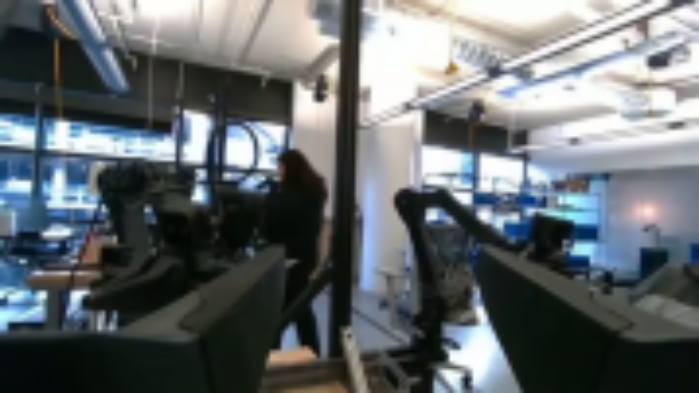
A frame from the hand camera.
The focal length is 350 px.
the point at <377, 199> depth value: 493 centimeters
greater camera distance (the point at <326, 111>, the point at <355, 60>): the point at <326, 111>
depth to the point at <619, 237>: 516 centimeters
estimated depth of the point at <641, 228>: 496 centimeters
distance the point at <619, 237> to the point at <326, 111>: 467 centimeters
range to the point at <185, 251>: 38 centimeters
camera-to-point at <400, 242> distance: 470 centimeters
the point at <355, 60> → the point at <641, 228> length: 594 centimeters
